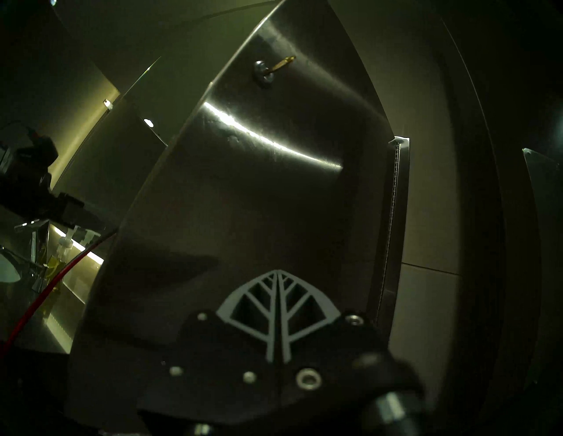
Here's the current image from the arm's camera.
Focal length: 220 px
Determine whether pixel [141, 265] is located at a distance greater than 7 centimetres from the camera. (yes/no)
Yes
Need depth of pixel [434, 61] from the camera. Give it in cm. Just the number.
60.1
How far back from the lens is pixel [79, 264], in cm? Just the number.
58.5
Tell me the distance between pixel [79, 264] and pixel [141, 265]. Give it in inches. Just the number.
30.2
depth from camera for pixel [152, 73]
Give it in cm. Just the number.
101.1
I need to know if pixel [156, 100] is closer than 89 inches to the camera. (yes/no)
Yes
